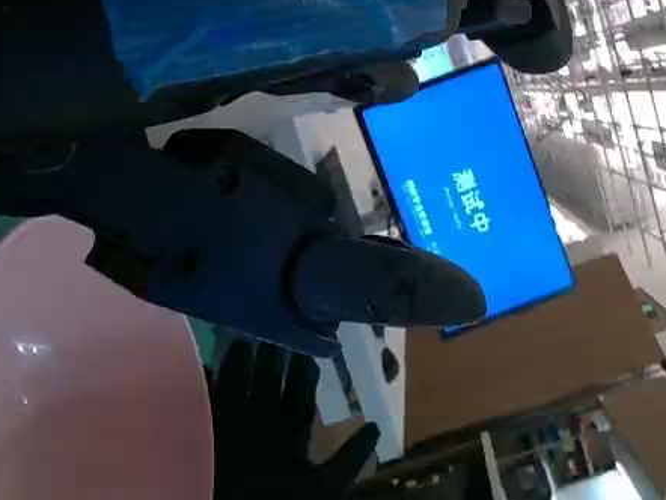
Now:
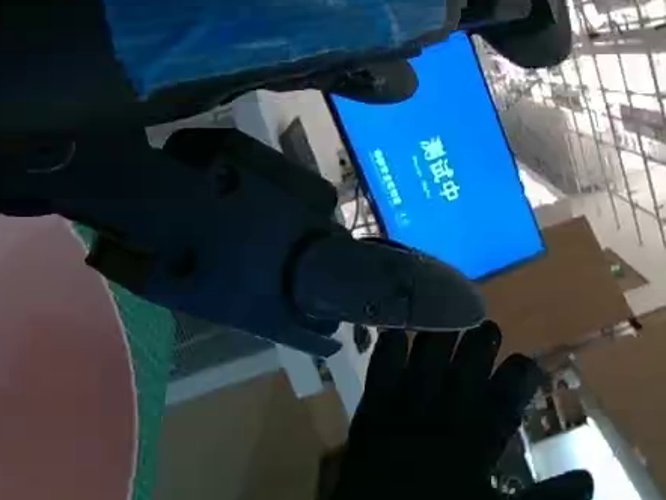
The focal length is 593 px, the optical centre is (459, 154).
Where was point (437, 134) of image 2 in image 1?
[469, 166]
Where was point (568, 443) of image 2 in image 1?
[597, 488]
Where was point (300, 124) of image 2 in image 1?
[336, 152]
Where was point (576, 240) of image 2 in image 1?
[606, 277]
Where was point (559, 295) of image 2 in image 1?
[589, 334]
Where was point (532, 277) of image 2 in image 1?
[561, 315]
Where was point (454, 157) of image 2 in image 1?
[485, 189]
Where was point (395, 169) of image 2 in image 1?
[427, 199]
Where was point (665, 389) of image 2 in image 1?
out of view
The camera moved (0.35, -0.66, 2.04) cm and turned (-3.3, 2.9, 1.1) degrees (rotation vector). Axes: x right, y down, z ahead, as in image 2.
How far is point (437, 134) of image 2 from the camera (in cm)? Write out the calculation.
Match in image 1: (469, 166)
Lens distortion: small
Without the rotation = (469, 166) rotated by (3.3, -2.9, -1.1) degrees = (439, 132)
Shift in x = 439 − 437 = 2 px, too small to triangulate
Depth ≈ 138.1 cm
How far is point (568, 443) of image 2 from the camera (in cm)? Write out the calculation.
Match in image 1: (597, 488)
Lens distortion: small
Without the rotation = (597, 488) rotated by (3.3, -2.9, -1.1) degrees = (568, 439)
Shift in y = 439 − 443 = -4 px, too small to triangulate
Depth ≈ 342.4 cm
